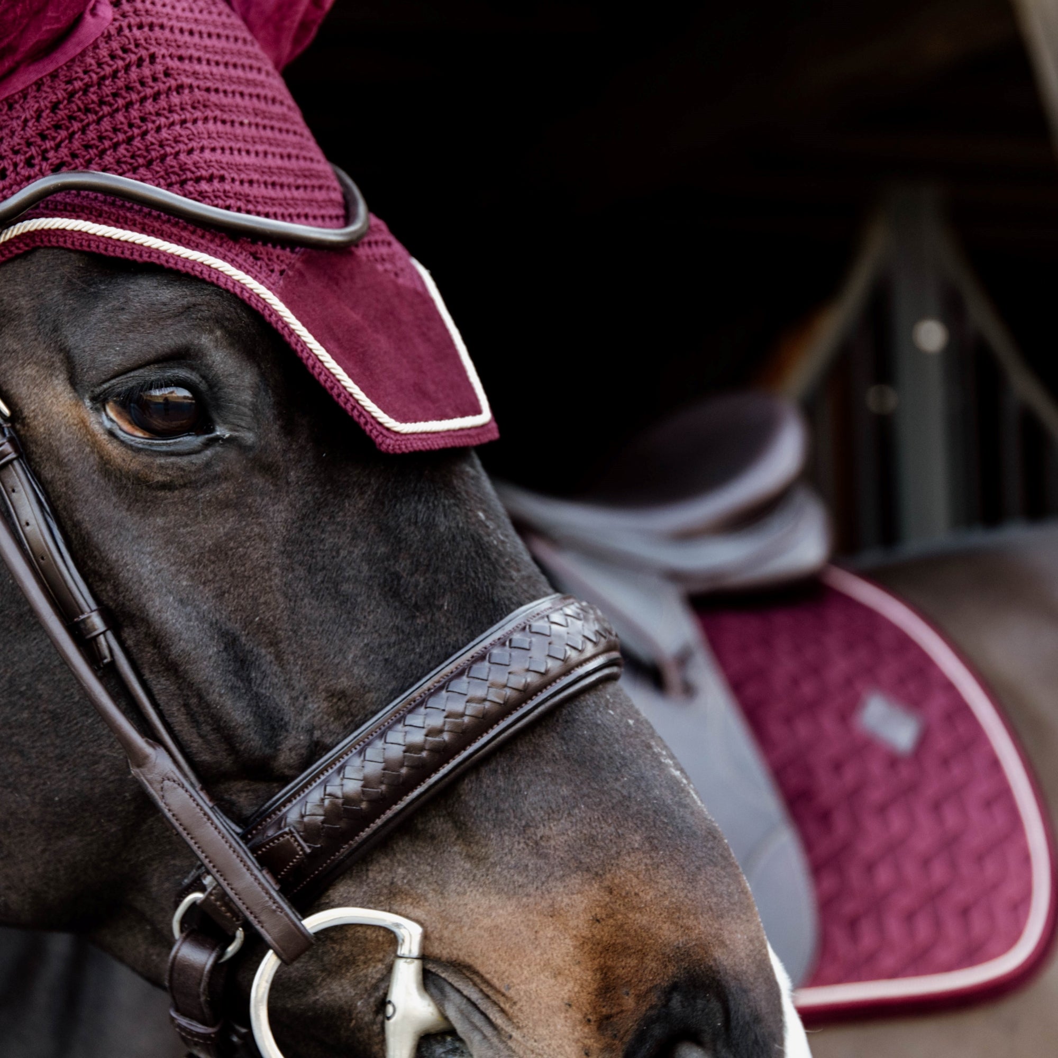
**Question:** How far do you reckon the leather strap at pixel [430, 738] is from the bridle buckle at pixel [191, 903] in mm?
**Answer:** 116 millimetres

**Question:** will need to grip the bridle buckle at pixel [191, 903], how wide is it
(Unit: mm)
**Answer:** 29 millimetres

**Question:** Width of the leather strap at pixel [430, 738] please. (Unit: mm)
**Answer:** 35 millimetres

